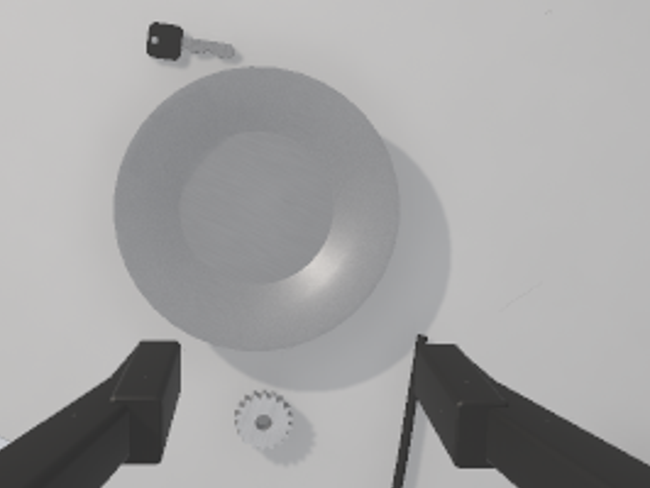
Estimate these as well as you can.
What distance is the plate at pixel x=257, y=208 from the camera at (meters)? 0.413 meters from the camera.
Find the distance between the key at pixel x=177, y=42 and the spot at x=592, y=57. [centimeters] About 22.7 centimeters apart.
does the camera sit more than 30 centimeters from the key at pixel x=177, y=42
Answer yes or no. Yes.
